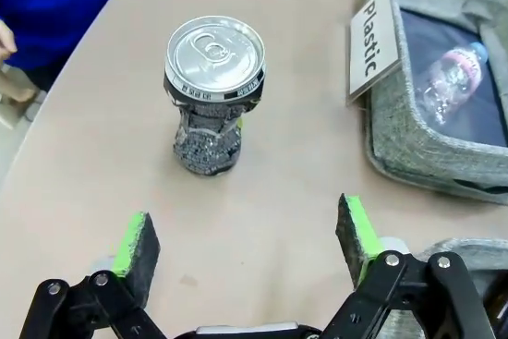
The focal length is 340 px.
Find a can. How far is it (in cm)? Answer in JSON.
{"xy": [214, 67], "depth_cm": 17.4}
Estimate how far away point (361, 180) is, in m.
0.282
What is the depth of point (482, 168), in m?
0.216
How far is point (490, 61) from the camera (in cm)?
35.2
